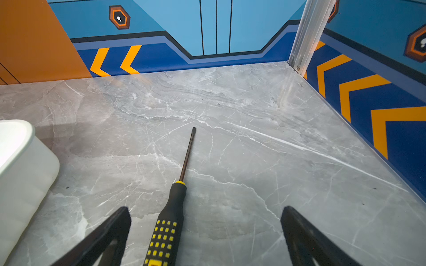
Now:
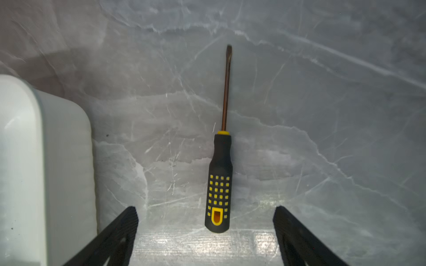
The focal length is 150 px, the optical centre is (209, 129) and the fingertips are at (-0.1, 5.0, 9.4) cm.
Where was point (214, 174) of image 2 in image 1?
[161, 219]
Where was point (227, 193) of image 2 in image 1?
[171, 242]
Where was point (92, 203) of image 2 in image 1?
out of view
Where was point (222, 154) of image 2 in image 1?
[174, 199]
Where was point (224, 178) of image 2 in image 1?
[171, 224]
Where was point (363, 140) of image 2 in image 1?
[303, 197]
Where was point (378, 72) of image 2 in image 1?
[296, 147]
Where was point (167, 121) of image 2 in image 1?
[132, 176]
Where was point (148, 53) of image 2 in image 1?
[135, 128]
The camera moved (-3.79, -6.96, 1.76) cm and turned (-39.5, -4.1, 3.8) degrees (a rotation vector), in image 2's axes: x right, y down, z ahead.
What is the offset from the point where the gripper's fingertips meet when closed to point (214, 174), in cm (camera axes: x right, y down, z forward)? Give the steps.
Match in image 1: (161, 219)
Lens distortion: small
Corrected for the turn = (161, 219) rotated by (39.5, 4.1, -3.8) degrees = (180, 108)
Shift in y = 108 - 174 = -66 px
Pixels from centre = 108 - 129 = -21 px
Depth = (focal length * move down - pixels from centre * move ahead) / shift = (150 * (-6.96) - (-21) * 1.76) / (-66) = (-1044 - (-36.96)) / (-66) = -1007.04 / (-66) = 15.3 cm
Right of the camera ≈ 0.4 cm
Down from the camera ≈ 4.3 cm
Offset = (right, down, depth) - fingertips = (0.4, 4.3, 15.3) - (-0.1, 5.0, 9.4) = (0.5, -0.7, 5.9) cm
Would the fingertips close on that exact spot? no
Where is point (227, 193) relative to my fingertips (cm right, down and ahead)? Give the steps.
Match in image 1: (171, 242)
Lens distortion: small
Corrected for the turn = (171, 242) rotated by (39.5, 4.1, -3.8) degrees = (192, 123)
Shift in y = 123 - 193 = -70 px
Pixels from centre = 123 - 129 = -6 px
Depth = (focal length * move down - pixels from centre * move ahead) / shift = (150 * (-6.96) - (-6) * 1.76) / (-70) = (-1044 - (-10.56)) / (-70) = -1033.44 / (-70) = 14.8 cm
Right of the camera ≈ 1.8 cm
Down from the camera ≈ 5.9 cm
Offset = (right, down, depth) - fingertips = (1.8, 5.9, 14.8) - (-0.1, 5.0, 9.4) = (1.9, 0.9, 5.4) cm
Would the fingertips close on that exact spot? no
